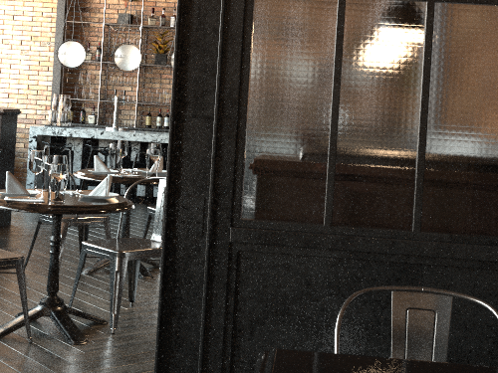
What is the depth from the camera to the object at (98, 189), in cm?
510.4
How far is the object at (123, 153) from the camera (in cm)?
696.5
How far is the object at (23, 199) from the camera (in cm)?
477.6
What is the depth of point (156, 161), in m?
6.71
